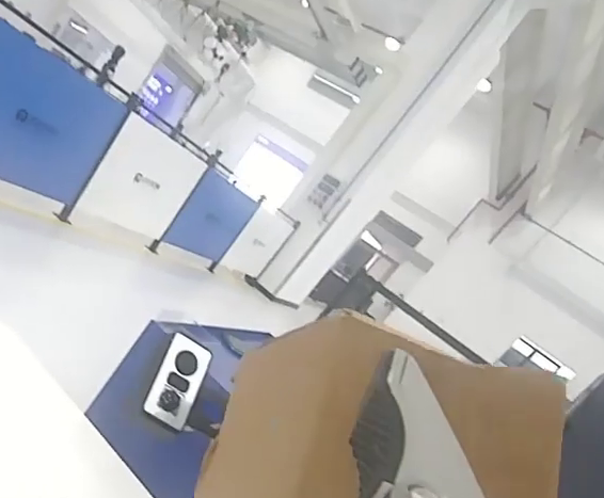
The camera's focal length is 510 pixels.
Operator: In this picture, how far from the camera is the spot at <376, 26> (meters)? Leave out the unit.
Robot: 7.465
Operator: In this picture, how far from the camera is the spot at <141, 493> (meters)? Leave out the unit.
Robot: 0.633
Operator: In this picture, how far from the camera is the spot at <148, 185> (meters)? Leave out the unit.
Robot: 4.747
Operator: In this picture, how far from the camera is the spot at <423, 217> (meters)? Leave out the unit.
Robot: 8.284
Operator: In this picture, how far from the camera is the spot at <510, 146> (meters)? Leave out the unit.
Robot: 8.201
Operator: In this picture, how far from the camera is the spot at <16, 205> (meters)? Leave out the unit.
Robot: 3.633
